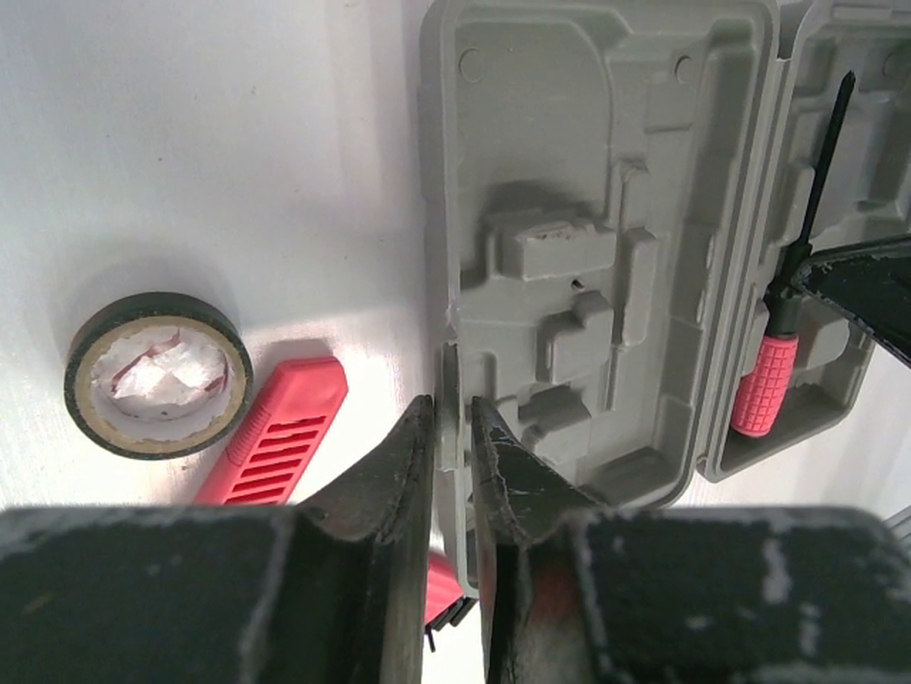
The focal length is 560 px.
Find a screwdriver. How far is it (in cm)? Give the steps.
Pixel: (760, 392)
Edge pixels: (749, 434), (853, 73)
Apparent span = √((853 − 749)² + (434 − 73)²) = 376 px
Actual span ≈ 15.8 cm
Depth = focal length × actual span ÷ apparent span = 560 × 15.8 ÷ 376 = 23.5 cm
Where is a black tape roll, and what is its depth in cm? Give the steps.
Pixel: (131, 405)
Edge pixels: (158, 292), (158, 459)
Apparent span = 459 − 292 = 167 px
Actual span ≈ 4.3 cm
Depth = focal length × actual span ÷ apparent span = 560 × 4.3 ÷ 167 = 14.4 cm
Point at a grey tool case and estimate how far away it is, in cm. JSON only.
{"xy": [618, 150], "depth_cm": 17.9}
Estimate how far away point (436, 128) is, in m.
0.146
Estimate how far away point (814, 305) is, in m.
0.265
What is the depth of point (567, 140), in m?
0.168
